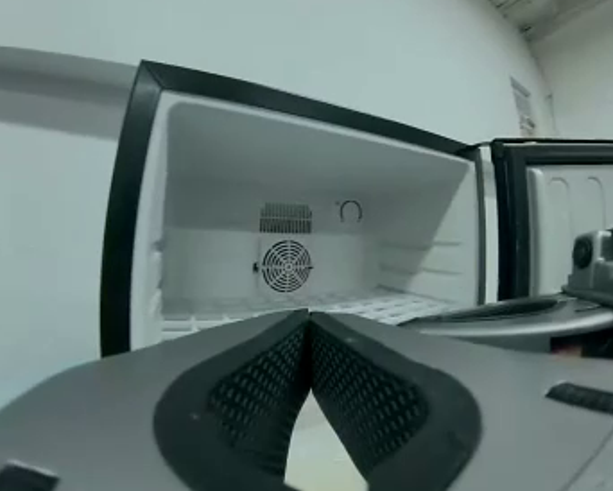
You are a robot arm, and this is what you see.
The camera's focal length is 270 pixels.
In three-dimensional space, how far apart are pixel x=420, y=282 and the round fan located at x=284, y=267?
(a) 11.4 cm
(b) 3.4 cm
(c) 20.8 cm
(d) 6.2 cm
c
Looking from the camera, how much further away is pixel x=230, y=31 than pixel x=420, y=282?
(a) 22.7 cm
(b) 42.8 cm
a
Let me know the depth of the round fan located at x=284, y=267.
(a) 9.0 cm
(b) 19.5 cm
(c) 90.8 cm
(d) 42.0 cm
d
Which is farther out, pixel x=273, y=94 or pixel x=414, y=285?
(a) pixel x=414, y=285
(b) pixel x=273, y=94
a
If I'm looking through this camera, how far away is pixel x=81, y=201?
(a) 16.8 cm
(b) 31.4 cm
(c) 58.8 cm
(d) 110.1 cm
c
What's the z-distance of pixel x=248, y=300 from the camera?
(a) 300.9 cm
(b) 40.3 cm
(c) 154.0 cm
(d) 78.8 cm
b
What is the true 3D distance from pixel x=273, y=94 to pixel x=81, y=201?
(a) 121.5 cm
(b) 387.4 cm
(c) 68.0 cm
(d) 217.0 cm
c
